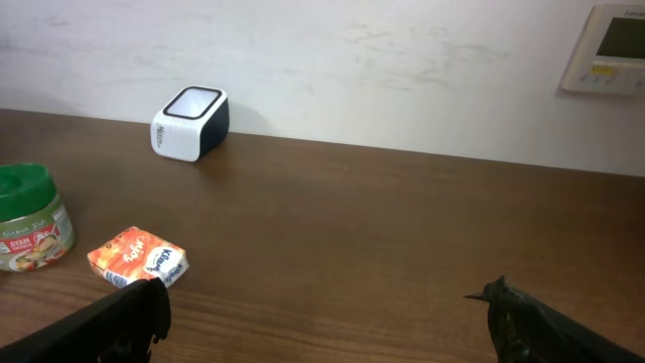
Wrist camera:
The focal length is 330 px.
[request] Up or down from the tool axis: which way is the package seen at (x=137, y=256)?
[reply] down
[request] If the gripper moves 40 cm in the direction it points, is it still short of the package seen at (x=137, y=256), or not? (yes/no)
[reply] no
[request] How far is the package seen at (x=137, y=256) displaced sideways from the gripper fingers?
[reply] left by 16.8 cm
